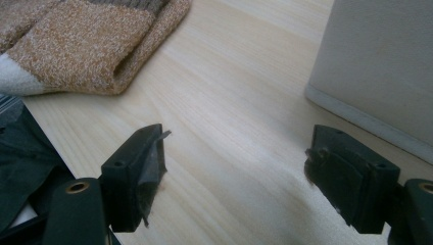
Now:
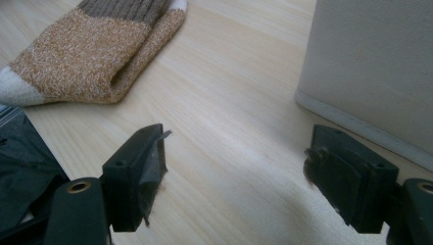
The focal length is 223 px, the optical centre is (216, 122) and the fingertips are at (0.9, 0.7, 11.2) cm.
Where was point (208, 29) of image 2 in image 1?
[215, 19]
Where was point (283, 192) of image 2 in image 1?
[292, 190]
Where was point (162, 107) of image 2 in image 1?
[167, 100]
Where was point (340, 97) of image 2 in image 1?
[355, 93]
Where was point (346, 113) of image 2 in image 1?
[359, 110]
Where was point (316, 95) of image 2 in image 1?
[328, 91]
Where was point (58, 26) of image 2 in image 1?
[58, 12]
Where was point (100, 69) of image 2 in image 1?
[103, 58]
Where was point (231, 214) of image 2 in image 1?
[239, 212]
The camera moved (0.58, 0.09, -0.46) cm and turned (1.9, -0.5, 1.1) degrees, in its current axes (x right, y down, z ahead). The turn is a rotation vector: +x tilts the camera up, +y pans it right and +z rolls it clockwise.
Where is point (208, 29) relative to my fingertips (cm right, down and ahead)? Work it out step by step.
Match in image 1: (215, 19)
Lens distortion: small
Corrected for the turn = (215, 19) rotated by (-1.9, 0.5, -1.1) degrees = (215, 28)
Parallax in x = 215 - 208 = 7 px, too small to triangulate
Depth: about 21.2 cm
Right of the camera = (x - centre x) * depth / focal length = (208 - 216) * 21.2 / 223 = -0.8 cm
Down from the camera = (y - centre y) * depth / focal length = (29 - 122) * 21.2 / 223 = -8.8 cm
From the fingertips = (right, down, depth) - fingertips = (-0.8, -8.8, 21.2) - (0.9, 0.7, 11.2) = (-1.7, -9.5, 10.0) cm
Would closing now pinch that exact spot? no
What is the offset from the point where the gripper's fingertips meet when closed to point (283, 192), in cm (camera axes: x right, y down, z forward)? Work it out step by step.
Match in image 1: (292, 190)
Lens distortion: small
Corrected for the turn = (292, 190) rotated by (-1.9, 0.5, -1.1) degrees = (296, 197)
Parallax in x = 296 - 283 = 13 px
Pixels from centre = 296 - 216 = 80 px
Depth = (focal length * move right - pixels from centre * move ahead) / parallax = (223 * 0.58 - 80 * (-0.46)) / 13 = (129.34 - (-36.8)) / 13 = 166.14 / 13 = 12.8 cm
Right of the camera = (x - centre x) * depth / focal length = (283 - 216) * 12.8 / 223 = 3.8 cm
Down from the camera = (y - centre y) * depth / focal length = (192 - 122) * 12.8 / 223 = 4.0 cm
From the fingertips = (right, down, depth) - fingertips = (3.8, 4.0, 12.8) - (0.9, 0.7, 11.2) = (2.9, 3.3, 1.6) cm
Would closing now pinch that exact spot? no
